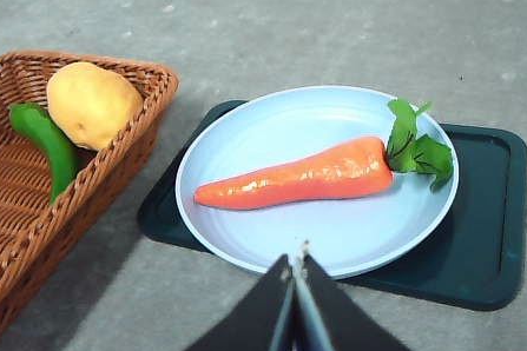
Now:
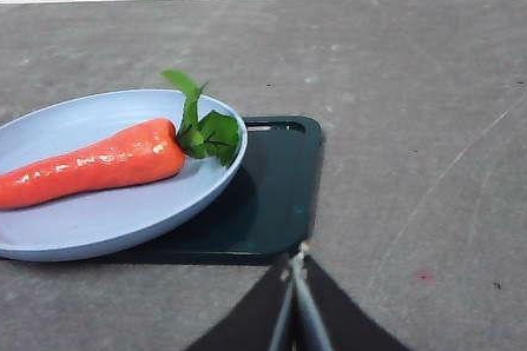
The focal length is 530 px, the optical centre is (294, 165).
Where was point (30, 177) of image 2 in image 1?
[256, 185]
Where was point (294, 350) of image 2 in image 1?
on the gripper
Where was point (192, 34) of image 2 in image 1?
[373, 0]
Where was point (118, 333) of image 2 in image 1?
out of view
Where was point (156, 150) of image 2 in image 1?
[368, 170]
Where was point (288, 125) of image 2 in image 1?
[490, 140]
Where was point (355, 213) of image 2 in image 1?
out of view
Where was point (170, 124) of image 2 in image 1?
[381, 143]
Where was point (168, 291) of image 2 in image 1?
[384, 321]
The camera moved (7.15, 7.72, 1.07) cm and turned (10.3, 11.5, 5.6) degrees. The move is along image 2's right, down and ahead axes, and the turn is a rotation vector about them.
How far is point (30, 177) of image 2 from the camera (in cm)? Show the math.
In image 1: (256, 185)
Lens distortion: small
Corrected for the turn = (256, 185) rotated by (-10.3, -11.5, -5.6) degrees = (151, 294)
Shift in x = 151 − 30 = 121 px
Pixels from centre = 151 − 294 = -143 px
Depth = (focal length × move right − pixels from centre × move ahead) ÷ shift = (530 × 7.15 − (-143) × 1.07) ÷ 121 = (3789.5 − (-153.01)) ÷ 121 = 3942.51 ÷ 121 = 32.6 cm
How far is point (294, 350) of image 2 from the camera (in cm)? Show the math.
In image 1: it moves with the camera, so can't triangulate
Depth ≈ 11.9 cm
